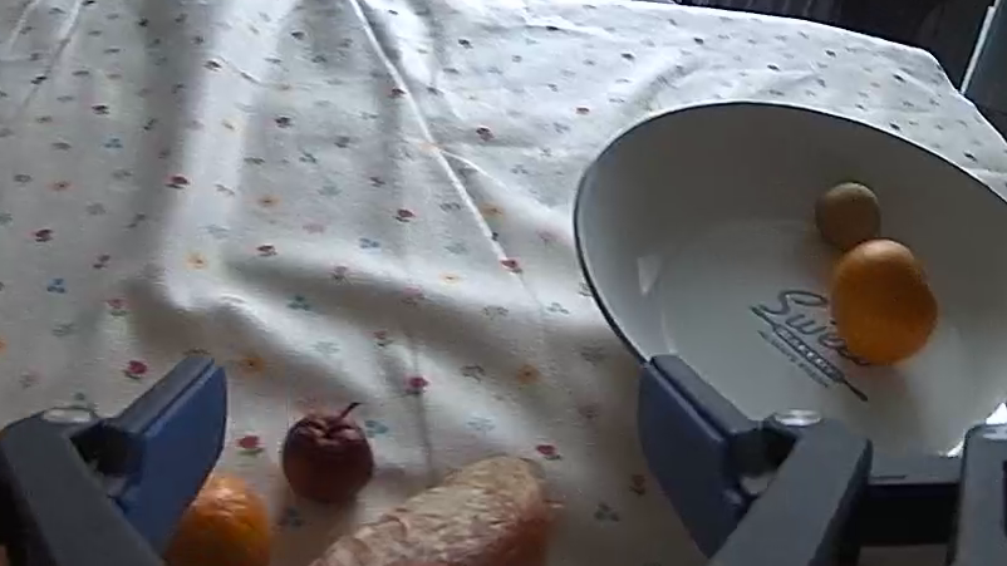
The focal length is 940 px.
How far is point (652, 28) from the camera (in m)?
0.53
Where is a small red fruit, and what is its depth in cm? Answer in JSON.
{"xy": [323, 461], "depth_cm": 23.9}
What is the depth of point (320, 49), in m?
0.46
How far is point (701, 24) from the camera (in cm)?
53.6
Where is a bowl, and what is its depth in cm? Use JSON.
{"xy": [707, 262], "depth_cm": 33.9}
